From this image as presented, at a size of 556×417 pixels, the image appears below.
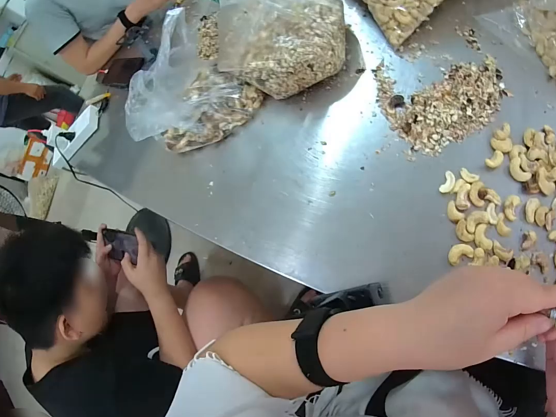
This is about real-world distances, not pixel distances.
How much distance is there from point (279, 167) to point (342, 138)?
88 mm

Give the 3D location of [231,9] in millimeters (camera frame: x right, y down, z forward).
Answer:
(-73, -298, 410)

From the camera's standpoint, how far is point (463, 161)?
0.304 metres

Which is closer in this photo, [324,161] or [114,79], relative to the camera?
[324,161]

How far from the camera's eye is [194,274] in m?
1.284

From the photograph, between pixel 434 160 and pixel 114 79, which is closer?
pixel 434 160

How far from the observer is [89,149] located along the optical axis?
28.10 inches

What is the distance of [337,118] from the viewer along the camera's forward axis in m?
0.387

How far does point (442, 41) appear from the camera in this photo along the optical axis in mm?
346

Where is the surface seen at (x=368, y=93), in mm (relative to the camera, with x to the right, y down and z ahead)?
(114, -148, 378)

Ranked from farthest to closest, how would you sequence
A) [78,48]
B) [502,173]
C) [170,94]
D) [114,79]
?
1. [114,79]
2. [78,48]
3. [170,94]
4. [502,173]

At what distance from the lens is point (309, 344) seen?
0.225m

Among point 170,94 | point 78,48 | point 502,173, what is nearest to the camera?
point 502,173

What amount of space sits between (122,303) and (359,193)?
82.2cm

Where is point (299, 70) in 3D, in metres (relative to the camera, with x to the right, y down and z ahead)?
(0.026, -0.174, 0.377)

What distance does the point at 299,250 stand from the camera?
36.8cm

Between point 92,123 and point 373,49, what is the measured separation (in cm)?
62.7

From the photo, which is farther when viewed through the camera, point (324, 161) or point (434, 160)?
point (324, 161)

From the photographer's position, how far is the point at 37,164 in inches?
85.96

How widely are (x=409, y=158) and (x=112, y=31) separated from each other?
0.831m

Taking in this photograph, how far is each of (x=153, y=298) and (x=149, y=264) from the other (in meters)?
0.076

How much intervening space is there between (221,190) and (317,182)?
14.2cm

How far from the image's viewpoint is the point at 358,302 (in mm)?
266
